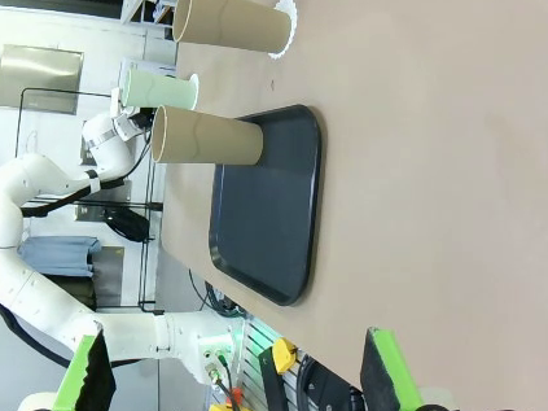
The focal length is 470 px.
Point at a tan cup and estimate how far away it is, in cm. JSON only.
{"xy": [185, 135], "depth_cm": 64.9}
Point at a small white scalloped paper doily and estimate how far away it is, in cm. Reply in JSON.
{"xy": [285, 5], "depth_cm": 66.3}
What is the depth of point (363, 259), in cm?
47.8
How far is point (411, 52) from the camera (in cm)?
41.8
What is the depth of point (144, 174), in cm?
448.5
